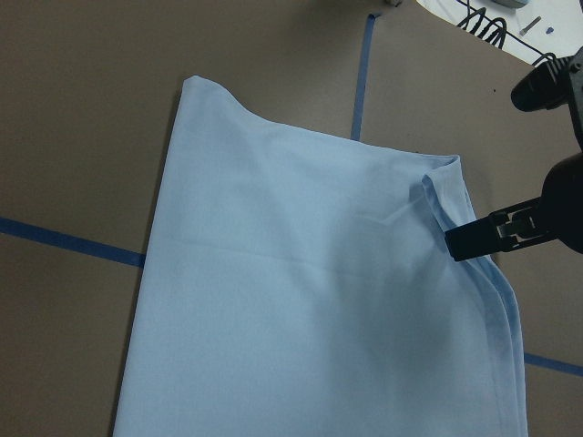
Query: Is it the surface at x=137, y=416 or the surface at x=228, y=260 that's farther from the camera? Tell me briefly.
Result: Looks like the surface at x=228, y=260.
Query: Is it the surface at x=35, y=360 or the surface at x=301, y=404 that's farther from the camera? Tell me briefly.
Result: Looks like the surface at x=301, y=404.
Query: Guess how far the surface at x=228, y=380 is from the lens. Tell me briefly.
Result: 11.9 inches, roughly.
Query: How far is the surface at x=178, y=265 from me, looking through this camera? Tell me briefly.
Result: About 12.2 inches from the camera.
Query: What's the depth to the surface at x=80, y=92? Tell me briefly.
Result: 13.0 inches, roughly.
